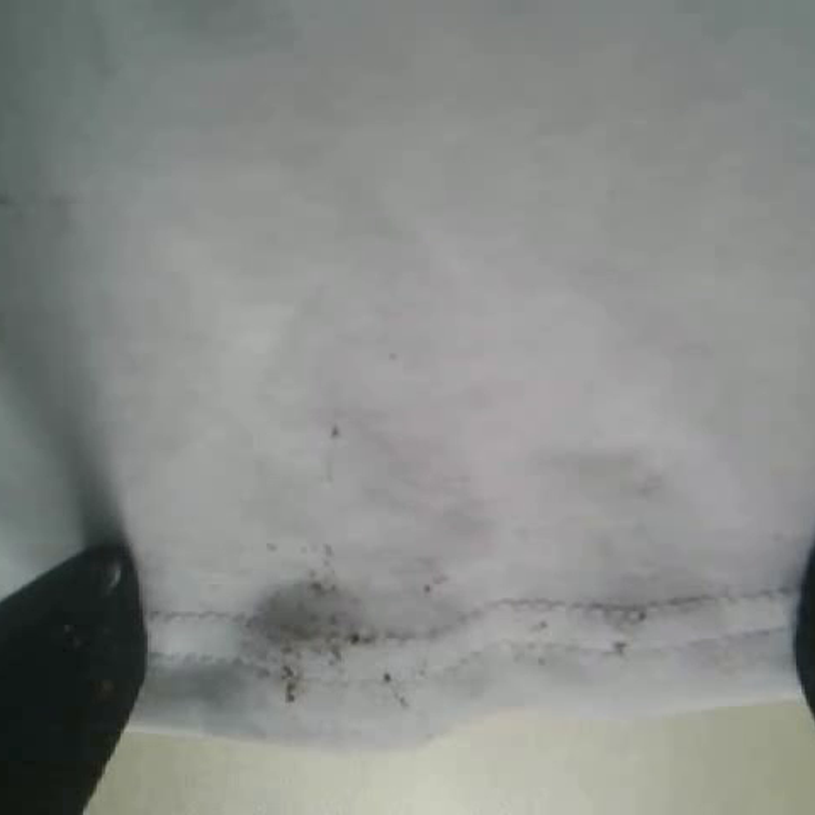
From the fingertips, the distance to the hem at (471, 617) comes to 0.2 cm.
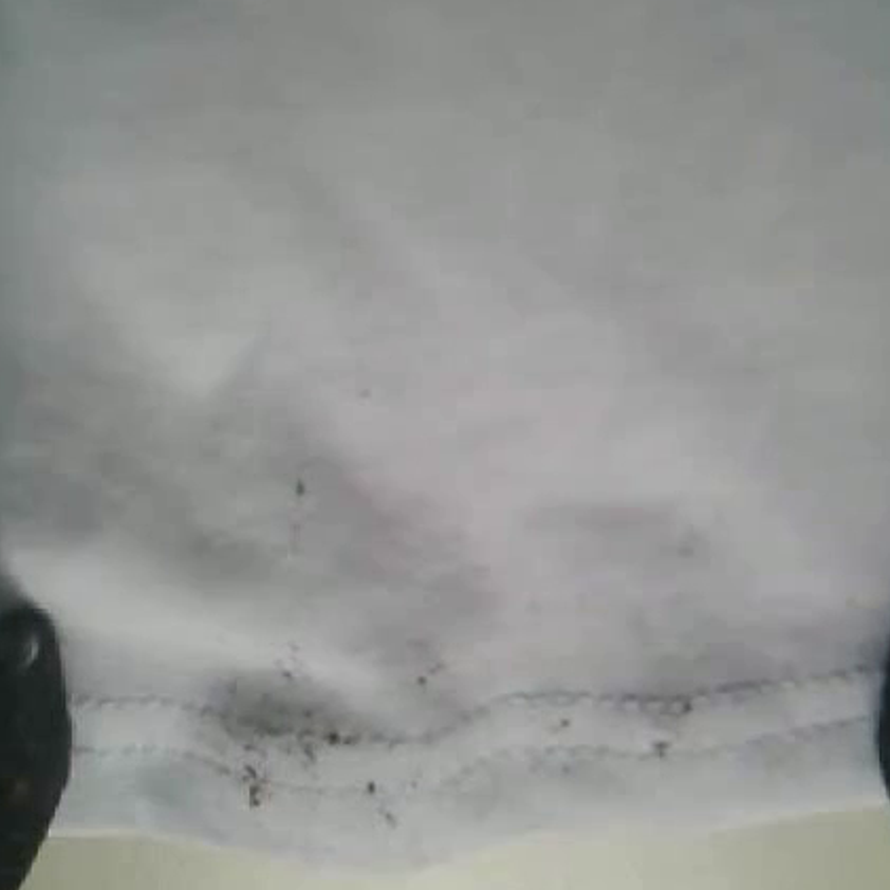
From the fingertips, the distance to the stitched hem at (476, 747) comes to 0.9 cm.
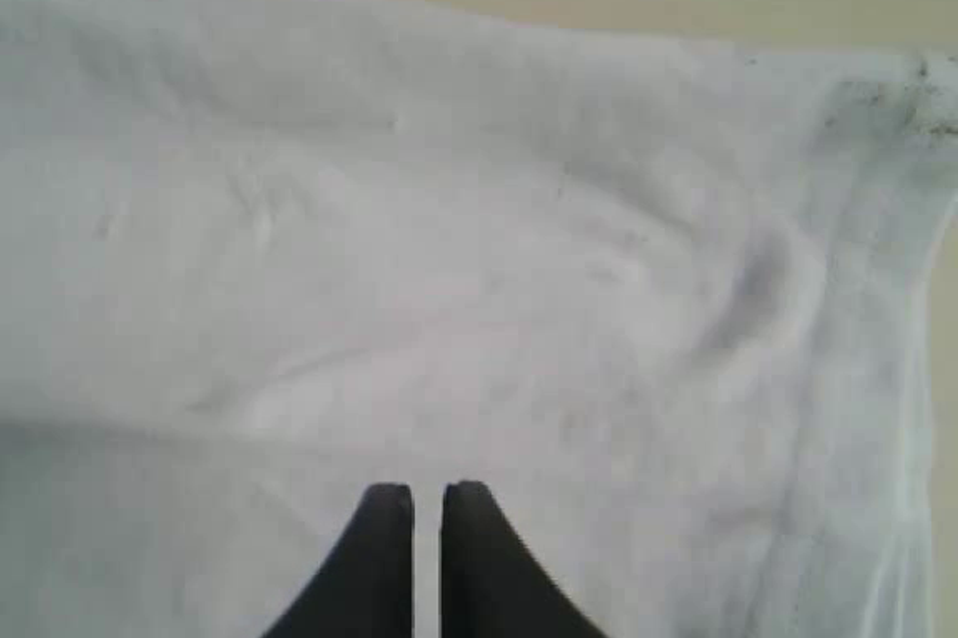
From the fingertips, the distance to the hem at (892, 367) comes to 12.1 cm.
